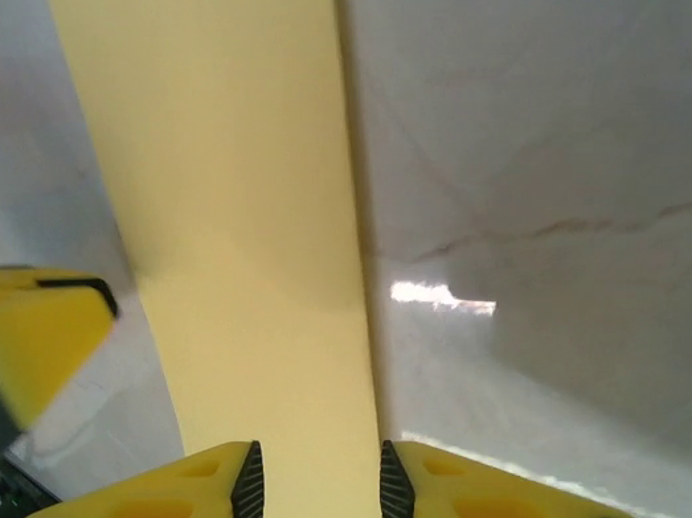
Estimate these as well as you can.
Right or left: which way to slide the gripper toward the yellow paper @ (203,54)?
left
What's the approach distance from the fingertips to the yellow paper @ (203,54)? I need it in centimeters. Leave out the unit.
5.6
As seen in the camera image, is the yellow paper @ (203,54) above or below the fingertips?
above
